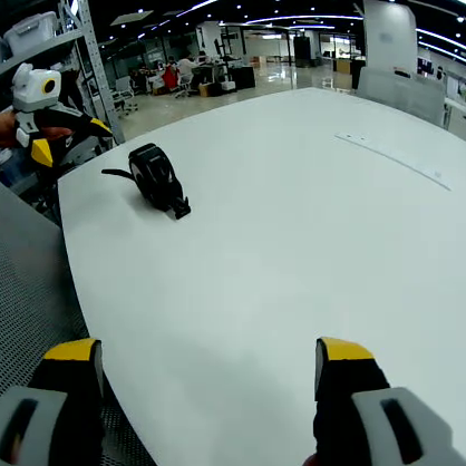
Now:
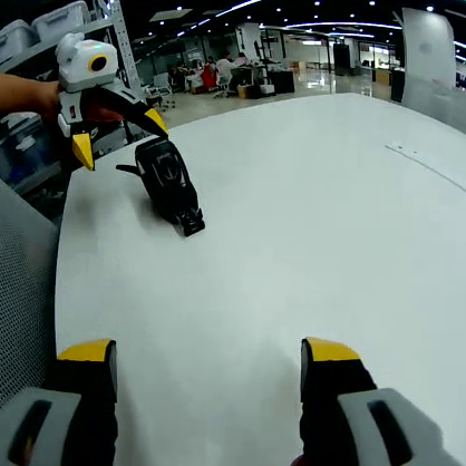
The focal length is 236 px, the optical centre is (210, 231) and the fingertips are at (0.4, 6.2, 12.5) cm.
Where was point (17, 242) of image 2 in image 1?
[27, 243]
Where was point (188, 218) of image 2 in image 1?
[177, 205]
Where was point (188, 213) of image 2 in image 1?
[176, 201]
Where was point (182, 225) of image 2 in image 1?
[173, 210]
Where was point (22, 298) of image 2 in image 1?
[44, 291]
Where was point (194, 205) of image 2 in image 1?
[180, 195]
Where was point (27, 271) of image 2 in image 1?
[43, 267]
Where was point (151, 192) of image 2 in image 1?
[143, 189]
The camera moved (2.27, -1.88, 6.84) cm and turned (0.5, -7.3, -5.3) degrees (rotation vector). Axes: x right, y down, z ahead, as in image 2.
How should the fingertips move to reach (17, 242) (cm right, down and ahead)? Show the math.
Match in image 1: (27, 243)
Lens distortion: too large to triangulate
Depth ≈ 22.2 cm
Right of the camera ≈ -24.2 cm
Down from the camera ≈ 1.3 cm
From the fingertips = (right, down, depth) - fingertips = (-24.2, 1.3, 22.2) - (0.4, 6.2, 12.5) = (-24.6, -4.9, 9.7) cm
Would closing now pinch that exact spot? no
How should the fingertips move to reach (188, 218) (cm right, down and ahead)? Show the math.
Match in image 1: (177, 205)
Lens distortion: small
With the camera's turn undone = (177, 205) rotated by (-0.5, 7.3, 5.3) degrees = (210, 206)
Parallax in x = 210 - 188 = 22 px
Pixels from centre = 210 - 210 = 0 px
Depth = (focal length * move right - pixels from centre * move ahead) / parallax = (236 * 2.27 - 0 * 6.84) / 22 = (535.72 - 0) / 22 = 535.72 / 22 = 24.4 cm
Right of the camera = (x - centre x) * depth / focal length = (188 - 210) * 24.4 / 236 = -2.3 cm
Down from the camera = (y - centre y) * depth / focal length = (218 - 231) * 24.4 / 236 = -1.3 cm
From the fingertips = (right, down, depth) - fingertips = (-2.3, -1.3, 24.4) - (0.4, 6.2, 12.5) = (-2.7, -7.5, 11.9) cm
Would closing now pinch that exact spot? no
